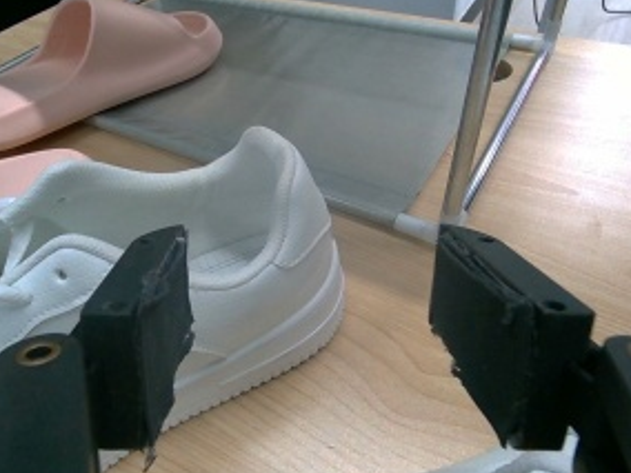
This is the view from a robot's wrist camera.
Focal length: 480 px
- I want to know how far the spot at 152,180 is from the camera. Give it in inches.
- I'd estimate 8.4 inches.
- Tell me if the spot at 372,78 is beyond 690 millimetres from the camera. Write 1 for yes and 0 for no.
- 0
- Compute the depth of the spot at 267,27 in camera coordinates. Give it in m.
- I'd say 0.502 metres.
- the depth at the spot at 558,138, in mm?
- That's 353 millimetres.
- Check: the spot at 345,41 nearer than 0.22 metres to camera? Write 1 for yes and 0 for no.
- 0
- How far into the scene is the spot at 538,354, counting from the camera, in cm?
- It's 7.4 centimetres away.
